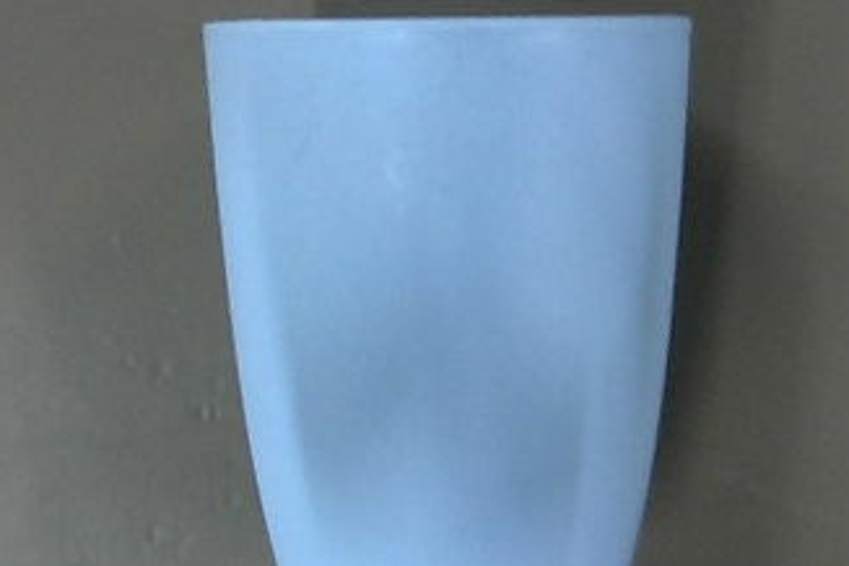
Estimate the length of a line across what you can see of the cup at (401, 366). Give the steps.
Real span ≈ 7.5 cm
Endpoints: (240, 366), (663, 366)
Apparent span = 663 - 240 = 423 px
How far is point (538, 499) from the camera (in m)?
0.200
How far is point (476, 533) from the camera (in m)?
0.197
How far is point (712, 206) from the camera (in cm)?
23.9
